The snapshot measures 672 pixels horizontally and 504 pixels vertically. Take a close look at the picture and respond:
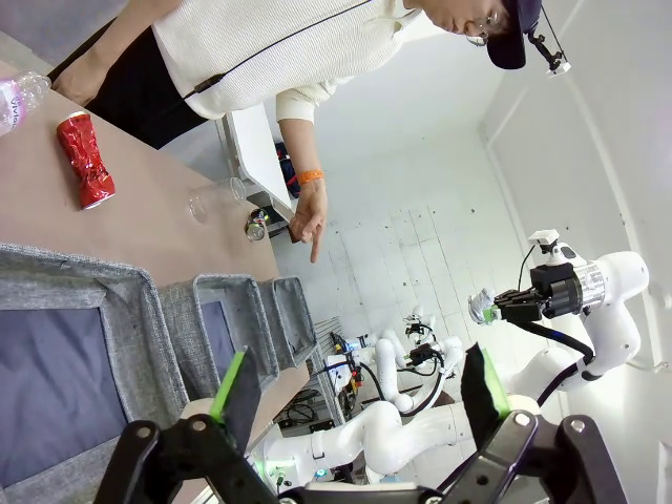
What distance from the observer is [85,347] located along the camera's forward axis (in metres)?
0.358

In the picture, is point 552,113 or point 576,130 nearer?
point 576,130

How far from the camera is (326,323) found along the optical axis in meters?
2.726

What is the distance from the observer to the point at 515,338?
3463mm

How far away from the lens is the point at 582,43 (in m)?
1.552

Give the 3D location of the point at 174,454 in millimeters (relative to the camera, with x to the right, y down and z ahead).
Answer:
(-44, 52, 86)

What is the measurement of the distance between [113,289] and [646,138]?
2141 mm

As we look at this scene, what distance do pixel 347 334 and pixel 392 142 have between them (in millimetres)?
1898

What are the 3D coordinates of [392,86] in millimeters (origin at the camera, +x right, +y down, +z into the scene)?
(383, -1241, 2550)

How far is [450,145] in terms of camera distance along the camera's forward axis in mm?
3640

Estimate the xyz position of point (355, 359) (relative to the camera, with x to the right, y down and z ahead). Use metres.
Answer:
(0.093, 0.577, 2.118)

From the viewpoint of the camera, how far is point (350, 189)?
12.260ft

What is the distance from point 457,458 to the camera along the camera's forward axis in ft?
10.997

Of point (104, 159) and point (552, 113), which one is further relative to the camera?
point (552, 113)

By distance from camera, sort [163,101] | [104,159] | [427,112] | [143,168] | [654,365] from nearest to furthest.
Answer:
1. [104,159]
2. [143,168]
3. [163,101]
4. [654,365]
5. [427,112]

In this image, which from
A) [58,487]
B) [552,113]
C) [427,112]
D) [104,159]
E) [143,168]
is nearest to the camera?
[58,487]

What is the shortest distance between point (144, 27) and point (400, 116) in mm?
2769

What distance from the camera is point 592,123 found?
70.24 inches

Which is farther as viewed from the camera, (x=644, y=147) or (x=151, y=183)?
(x=644, y=147)

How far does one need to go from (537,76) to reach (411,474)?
368.2 centimetres

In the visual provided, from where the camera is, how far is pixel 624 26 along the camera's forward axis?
118.2cm

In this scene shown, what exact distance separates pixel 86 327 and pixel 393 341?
204.6cm

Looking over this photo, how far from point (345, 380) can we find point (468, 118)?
2.662m
